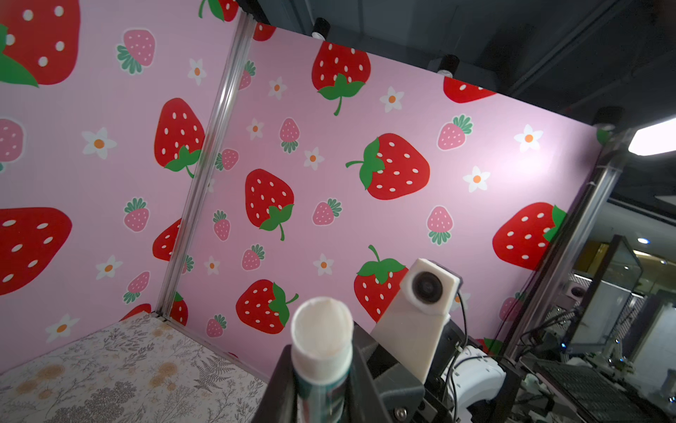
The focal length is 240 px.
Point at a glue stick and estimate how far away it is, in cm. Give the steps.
Position in the image: (322, 325)
Edge pixels: (291, 359), (351, 359)
Size in pixels = 351 − 291 = 60 px
Actual size ≈ 1.7 cm
Depth = focal length × actual size / size in pixels = 240 × 1.7 / 60 = 6.8 cm
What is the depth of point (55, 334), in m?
0.558
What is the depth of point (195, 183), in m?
0.767
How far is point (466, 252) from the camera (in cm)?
62.7
